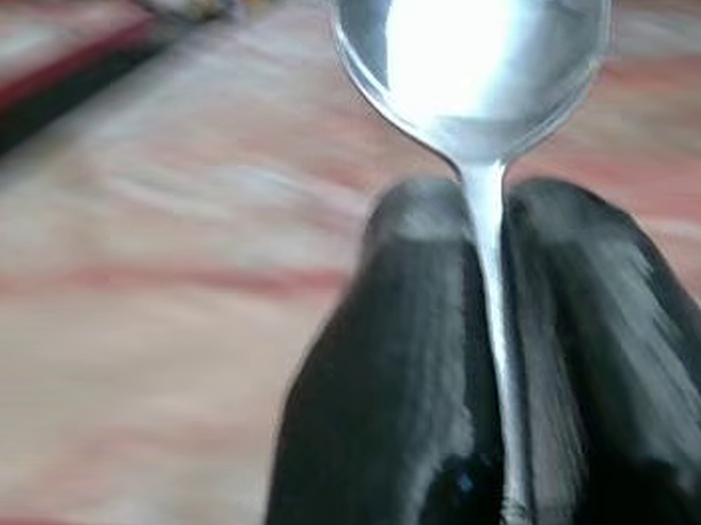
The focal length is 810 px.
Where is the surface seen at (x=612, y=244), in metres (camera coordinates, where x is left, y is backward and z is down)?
(-0.024, -0.074, -0.002)

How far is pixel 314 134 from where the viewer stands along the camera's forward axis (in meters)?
0.541

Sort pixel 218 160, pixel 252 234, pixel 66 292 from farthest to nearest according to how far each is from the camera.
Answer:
pixel 218 160 > pixel 252 234 > pixel 66 292

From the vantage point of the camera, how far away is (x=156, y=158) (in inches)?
19.99

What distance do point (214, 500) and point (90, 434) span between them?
0.179 feet

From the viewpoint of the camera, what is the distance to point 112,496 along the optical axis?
234 mm

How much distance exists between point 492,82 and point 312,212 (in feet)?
1.016

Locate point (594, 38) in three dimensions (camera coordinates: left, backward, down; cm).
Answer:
(-3.5, -11.3, -3.2)

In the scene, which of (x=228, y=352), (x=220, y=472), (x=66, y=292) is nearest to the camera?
(x=220, y=472)

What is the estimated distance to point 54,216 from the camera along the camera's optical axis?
0.427 meters

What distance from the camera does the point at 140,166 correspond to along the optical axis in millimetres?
493

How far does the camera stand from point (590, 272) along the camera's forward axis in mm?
71

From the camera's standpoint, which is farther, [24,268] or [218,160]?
[218,160]

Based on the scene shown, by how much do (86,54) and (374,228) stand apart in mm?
835

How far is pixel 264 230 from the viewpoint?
0.402 meters

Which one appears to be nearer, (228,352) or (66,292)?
(228,352)

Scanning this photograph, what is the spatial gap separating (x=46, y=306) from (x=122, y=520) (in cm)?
14.2

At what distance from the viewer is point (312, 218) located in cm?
41.2

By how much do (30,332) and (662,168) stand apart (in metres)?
0.342

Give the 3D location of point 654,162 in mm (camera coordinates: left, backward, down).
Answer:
(-177, -465, -58)

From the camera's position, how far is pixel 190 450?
251 mm

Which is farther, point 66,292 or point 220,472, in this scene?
point 66,292

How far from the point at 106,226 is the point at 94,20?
61.7 centimetres
